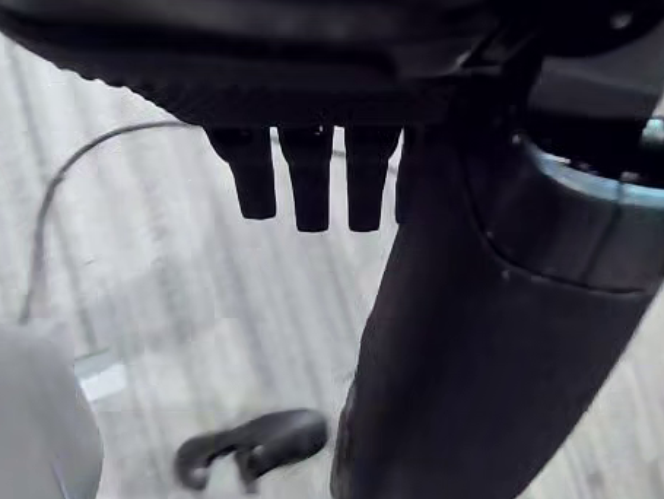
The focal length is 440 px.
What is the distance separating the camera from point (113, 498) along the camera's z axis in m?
0.55

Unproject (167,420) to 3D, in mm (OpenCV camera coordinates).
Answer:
(-204, 214, 570)

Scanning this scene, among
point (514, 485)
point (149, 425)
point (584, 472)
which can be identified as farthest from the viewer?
point (584, 472)

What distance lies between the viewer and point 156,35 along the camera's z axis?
5.3 centimetres

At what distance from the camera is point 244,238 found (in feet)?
2.01

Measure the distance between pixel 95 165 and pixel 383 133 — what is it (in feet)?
1.88

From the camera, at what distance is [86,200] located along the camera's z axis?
58.1cm

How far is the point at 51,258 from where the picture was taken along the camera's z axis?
569 mm

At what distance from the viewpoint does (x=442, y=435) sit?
0.07 m

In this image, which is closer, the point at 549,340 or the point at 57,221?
the point at 549,340

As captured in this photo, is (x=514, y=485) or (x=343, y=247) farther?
(x=343, y=247)

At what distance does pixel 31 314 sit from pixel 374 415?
1.985 ft

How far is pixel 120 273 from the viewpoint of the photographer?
0.58m

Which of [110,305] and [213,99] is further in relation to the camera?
[110,305]

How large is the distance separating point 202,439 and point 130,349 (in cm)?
14.4

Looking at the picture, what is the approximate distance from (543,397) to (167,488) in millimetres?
614

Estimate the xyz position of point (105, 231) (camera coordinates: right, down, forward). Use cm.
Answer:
(-27.8, -2.2, 58.1)

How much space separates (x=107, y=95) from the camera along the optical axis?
0.60m

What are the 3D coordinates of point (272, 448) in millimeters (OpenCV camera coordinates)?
(-77, 258, 577)

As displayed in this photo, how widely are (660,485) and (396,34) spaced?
1.00 meters

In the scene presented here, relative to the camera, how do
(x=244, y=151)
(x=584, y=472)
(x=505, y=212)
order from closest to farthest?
1. (x=505, y=212)
2. (x=244, y=151)
3. (x=584, y=472)

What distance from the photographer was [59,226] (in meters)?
0.57
